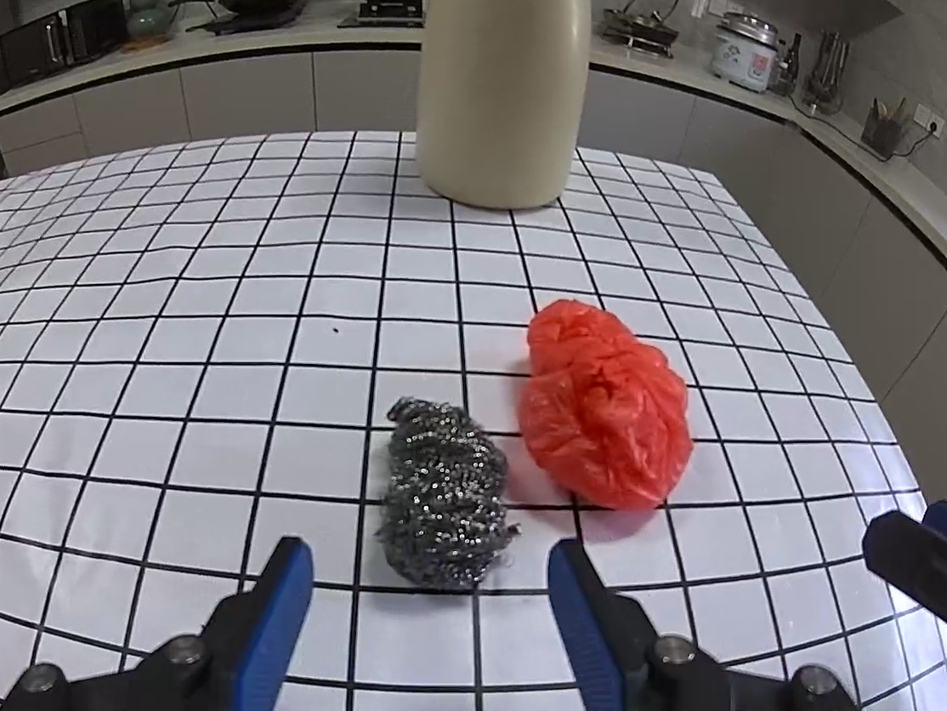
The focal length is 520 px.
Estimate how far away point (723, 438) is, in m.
0.24
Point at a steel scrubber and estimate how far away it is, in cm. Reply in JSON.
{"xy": [445, 496], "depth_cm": 17.8}
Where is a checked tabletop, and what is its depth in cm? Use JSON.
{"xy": [100, 389], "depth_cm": 24.7}
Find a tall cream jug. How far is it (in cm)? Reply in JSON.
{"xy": [504, 49], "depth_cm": 28.0}
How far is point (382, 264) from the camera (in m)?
0.32
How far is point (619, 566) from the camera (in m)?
0.20
